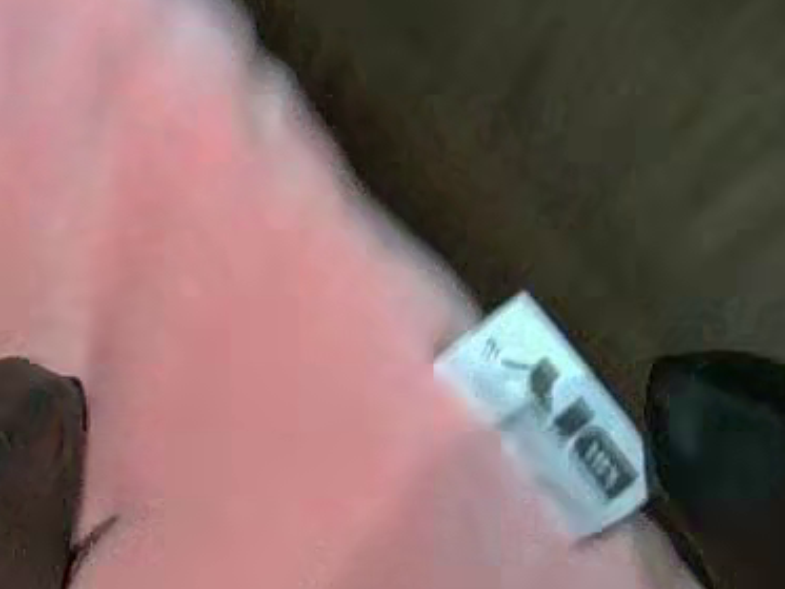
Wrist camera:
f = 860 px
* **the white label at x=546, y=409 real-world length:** 3 centimeters.
